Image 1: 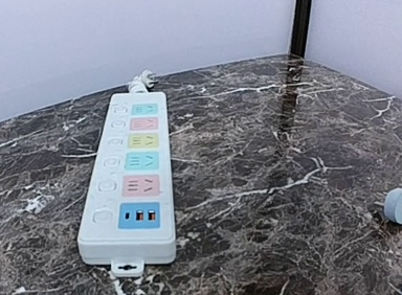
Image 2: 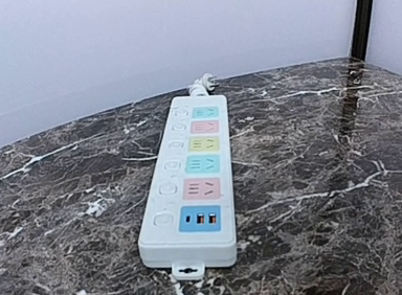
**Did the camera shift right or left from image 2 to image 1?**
right

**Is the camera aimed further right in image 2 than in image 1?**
no

